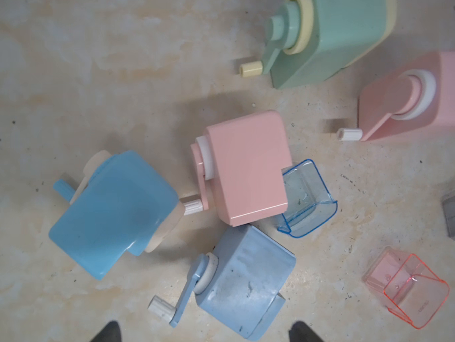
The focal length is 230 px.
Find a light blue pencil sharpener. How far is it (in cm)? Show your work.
Pixel: (237, 277)
Edges: (194, 263), (273, 319)
Apparent size = sqrt((273 - 194)**2 + (319 - 263)**2) = 97 px
Real size ~ 7.5 cm
Distance = focal length * real size / apparent size = 230 * 7.5 / 97 = 17.8 cm
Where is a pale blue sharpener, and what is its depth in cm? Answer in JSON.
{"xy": [110, 223], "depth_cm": 15.5}
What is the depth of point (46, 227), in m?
0.202
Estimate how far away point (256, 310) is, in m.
0.175
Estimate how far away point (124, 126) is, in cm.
20.6
